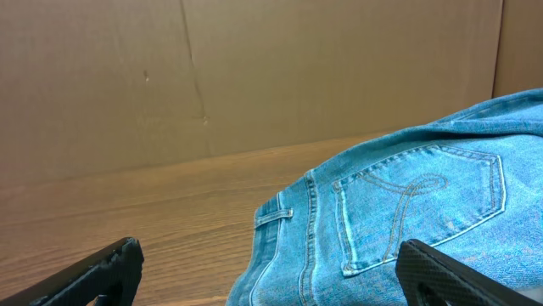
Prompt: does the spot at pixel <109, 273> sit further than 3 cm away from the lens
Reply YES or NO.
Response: YES

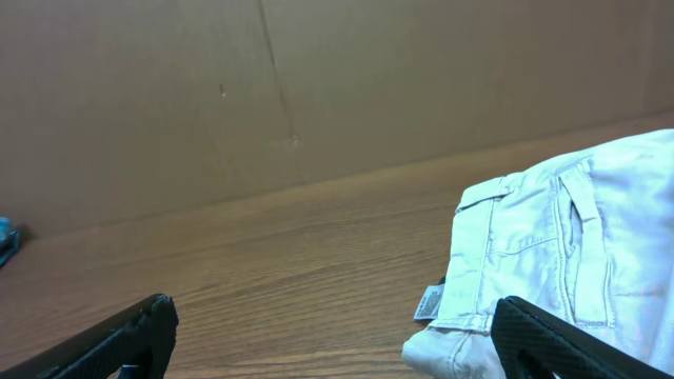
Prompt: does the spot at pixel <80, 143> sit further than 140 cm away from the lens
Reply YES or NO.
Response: NO

